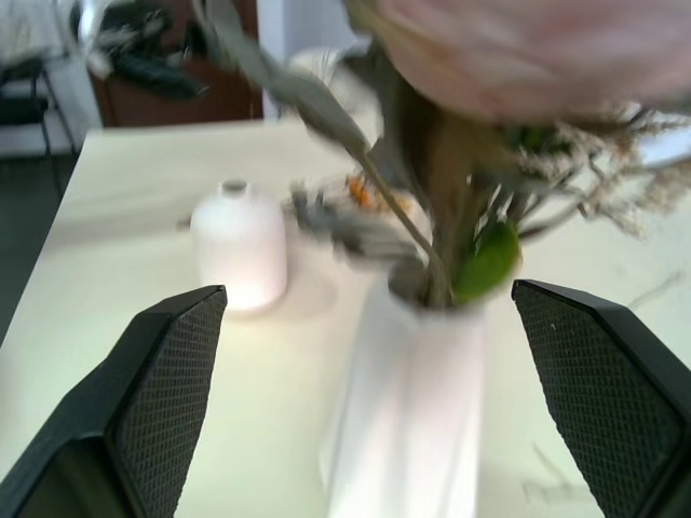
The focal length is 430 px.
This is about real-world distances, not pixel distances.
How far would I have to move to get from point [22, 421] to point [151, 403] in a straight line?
27.3 centimetres

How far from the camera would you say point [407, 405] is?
15.6 centimetres

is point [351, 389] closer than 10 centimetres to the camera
nope

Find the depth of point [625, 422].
6.5 centimetres

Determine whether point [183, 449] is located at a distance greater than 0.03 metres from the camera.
yep

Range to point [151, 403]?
6.3 centimetres

